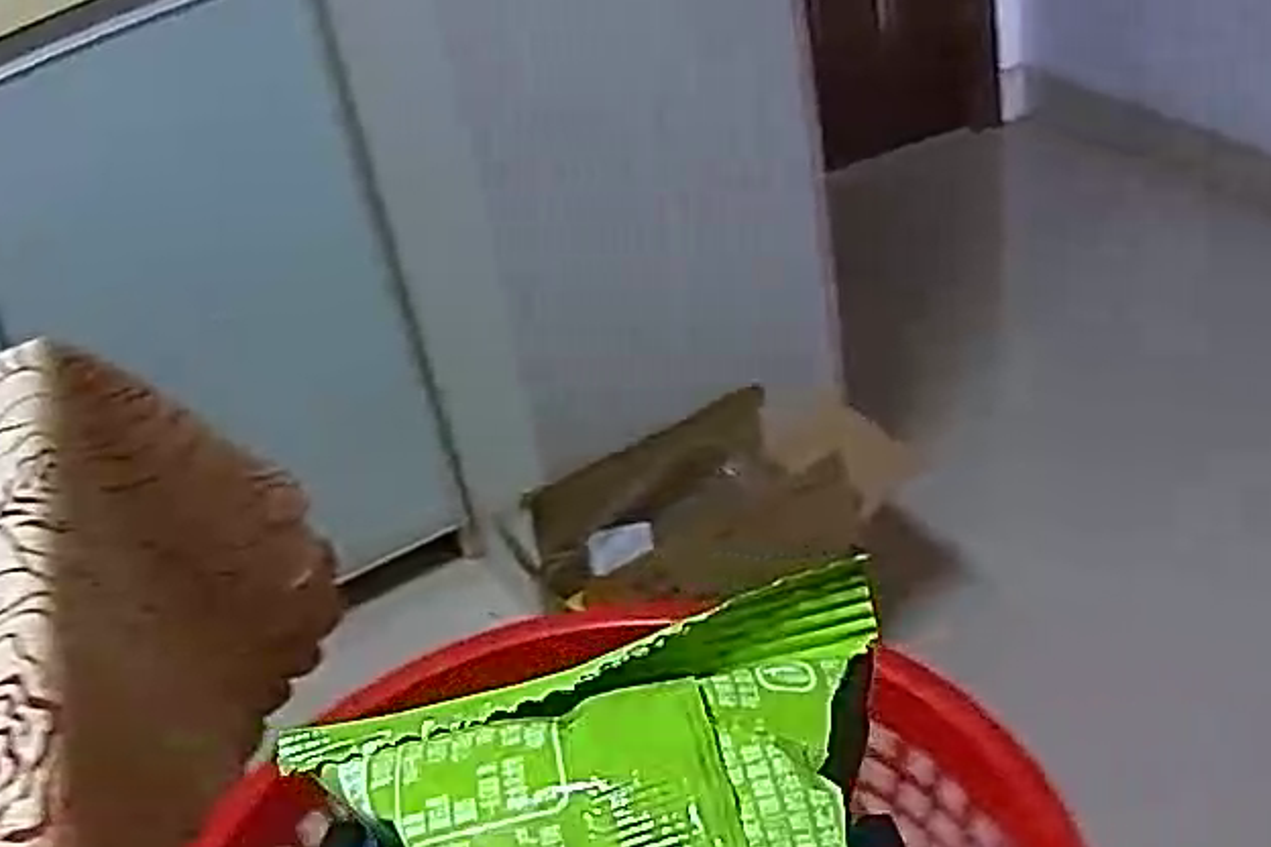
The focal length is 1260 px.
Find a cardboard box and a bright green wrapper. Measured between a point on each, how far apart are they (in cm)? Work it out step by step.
Cardboard box: pixel (740, 495), depth ≈ 108.0 cm
Bright green wrapper: pixel (626, 835), depth ≈ 10.4 cm
Offset across the image ≈ 13.1 cm
Depth offset = 108.0 − 10.4 = 97.6 cm
Total distance = √(offset across the image² + depth offset²) = √(13.1² + 97.6²) = 98.5 cm
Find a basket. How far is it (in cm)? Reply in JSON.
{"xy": [931, 762], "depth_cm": 28.4}
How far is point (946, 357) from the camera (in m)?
1.621
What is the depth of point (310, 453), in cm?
127.9
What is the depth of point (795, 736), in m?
0.111
